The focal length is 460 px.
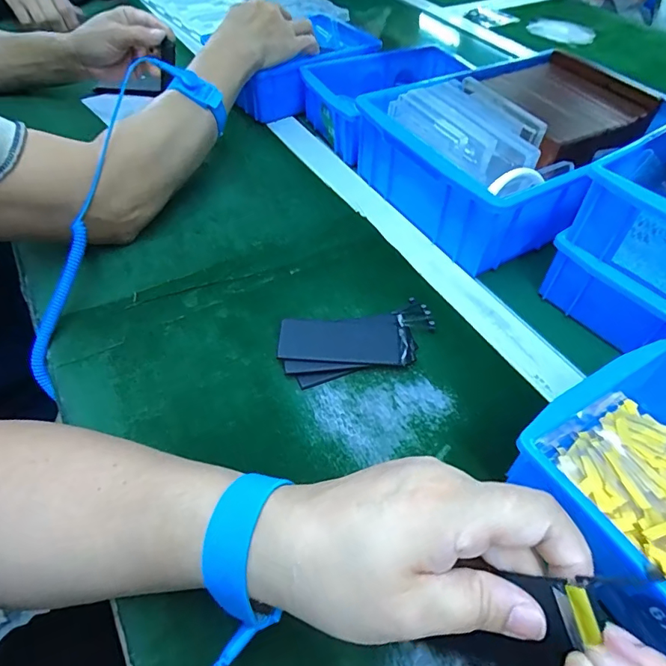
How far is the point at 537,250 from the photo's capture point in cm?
43.2

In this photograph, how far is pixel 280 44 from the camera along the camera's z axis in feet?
1.680

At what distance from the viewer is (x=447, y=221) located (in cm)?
40.7

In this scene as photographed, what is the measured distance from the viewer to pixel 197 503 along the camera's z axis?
190 millimetres

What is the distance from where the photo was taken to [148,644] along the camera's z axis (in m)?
0.229

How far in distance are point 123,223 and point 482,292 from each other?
1.026ft

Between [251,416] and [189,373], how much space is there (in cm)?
5.8

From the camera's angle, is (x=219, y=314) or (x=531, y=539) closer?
(x=531, y=539)

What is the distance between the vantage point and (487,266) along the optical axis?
1.336 ft

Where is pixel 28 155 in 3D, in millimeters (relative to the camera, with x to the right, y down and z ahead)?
(-219, -128, 330)

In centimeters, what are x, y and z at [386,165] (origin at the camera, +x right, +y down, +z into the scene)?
(5.5, -17.1, 46.8)

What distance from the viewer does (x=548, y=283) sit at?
1.258 feet

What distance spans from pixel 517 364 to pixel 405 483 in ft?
0.713

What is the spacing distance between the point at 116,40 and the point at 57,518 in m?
0.533

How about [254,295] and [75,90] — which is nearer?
[254,295]

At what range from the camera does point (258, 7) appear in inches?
20.10

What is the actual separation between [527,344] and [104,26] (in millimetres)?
559

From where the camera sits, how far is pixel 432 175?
38.7cm

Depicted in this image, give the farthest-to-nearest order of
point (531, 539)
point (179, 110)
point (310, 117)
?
point (310, 117)
point (179, 110)
point (531, 539)

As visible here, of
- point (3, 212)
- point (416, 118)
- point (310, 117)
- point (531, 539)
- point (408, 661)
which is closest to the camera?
point (531, 539)

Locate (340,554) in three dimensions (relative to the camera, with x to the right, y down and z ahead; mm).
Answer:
(3, 76, 157)

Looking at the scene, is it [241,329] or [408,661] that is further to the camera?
[241,329]

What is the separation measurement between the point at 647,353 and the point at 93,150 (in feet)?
1.368
